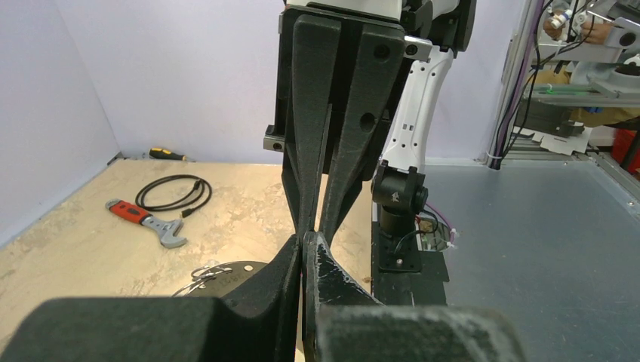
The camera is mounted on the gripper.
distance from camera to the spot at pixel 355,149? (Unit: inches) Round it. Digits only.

6

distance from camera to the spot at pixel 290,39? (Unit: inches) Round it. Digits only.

6

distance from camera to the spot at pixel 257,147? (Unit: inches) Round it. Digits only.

35

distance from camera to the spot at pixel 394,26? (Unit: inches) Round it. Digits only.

6

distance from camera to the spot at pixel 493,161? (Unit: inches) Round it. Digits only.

31

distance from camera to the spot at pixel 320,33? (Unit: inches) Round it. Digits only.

6

